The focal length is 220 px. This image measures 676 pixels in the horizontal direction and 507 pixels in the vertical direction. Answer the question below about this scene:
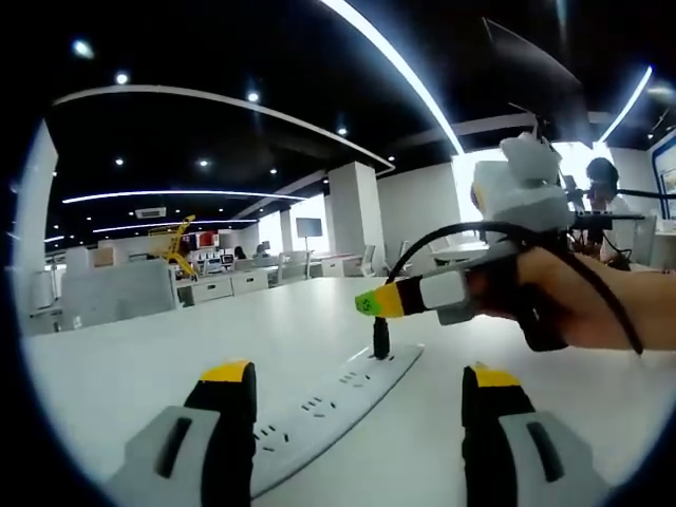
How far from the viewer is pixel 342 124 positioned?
310.1 centimetres

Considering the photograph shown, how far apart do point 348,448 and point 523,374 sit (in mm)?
146

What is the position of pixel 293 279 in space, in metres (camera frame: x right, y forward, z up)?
(-0.708, 2.492, -0.226)

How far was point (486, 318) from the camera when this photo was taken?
0.869 feet

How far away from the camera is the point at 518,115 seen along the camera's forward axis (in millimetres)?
2365

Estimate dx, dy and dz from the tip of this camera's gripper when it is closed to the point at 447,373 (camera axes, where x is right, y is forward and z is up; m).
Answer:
(0.083, 0.039, -0.048)

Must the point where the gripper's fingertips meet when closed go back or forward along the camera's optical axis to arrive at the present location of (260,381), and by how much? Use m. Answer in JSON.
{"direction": "forward", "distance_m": 0.050}

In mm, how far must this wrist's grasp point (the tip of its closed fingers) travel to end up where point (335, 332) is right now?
189

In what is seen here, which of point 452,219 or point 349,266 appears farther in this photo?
point 452,219

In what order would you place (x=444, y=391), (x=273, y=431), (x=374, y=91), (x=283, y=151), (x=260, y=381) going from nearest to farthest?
(x=273, y=431) < (x=444, y=391) < (x=260, y=381) < (x=374, y=91) < (x=283, y=151)

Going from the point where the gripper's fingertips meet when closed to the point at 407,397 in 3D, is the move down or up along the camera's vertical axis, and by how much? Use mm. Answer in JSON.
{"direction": "down", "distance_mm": 54}

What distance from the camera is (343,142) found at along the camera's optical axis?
11.029 ft

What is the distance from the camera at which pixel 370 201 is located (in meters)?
4.453

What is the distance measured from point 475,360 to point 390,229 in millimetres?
5443

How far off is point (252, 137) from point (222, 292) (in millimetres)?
2591

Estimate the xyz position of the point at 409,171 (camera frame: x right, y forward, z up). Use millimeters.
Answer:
(1319, 4992, 2128)

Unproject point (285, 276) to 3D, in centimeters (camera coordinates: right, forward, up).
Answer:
(-77.1, 240.7, -18.5)

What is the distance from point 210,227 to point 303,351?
6936mm

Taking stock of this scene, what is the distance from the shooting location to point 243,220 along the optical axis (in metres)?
5.941

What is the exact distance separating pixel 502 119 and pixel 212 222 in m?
7.417

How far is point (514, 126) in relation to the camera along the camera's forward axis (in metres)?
2.613

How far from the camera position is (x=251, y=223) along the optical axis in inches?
235.74

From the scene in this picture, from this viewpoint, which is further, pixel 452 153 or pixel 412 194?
pixel 412 194

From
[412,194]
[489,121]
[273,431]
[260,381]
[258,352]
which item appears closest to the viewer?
[273,431]

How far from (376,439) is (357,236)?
13.914 feet

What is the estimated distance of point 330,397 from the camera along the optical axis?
0.150m
